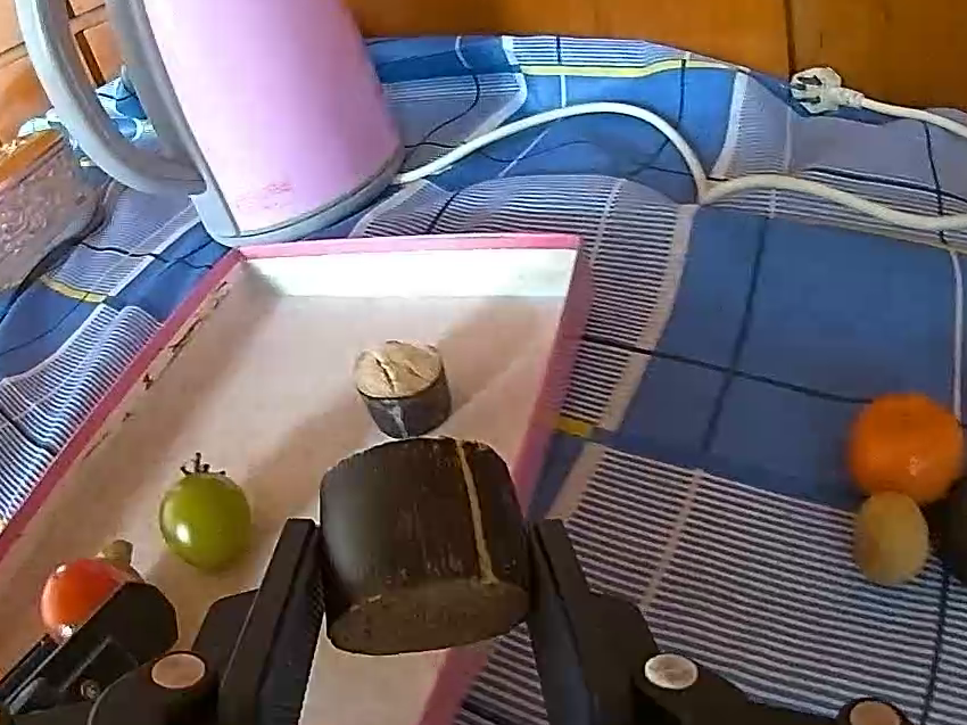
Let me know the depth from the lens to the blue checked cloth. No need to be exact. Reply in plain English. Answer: Approximately 10 inches.
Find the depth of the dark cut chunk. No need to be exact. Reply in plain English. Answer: I'd say 4 inches.
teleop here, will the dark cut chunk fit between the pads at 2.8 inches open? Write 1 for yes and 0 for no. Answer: 1
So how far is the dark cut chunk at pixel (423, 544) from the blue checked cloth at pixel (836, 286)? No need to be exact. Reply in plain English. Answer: I get 10 inches.
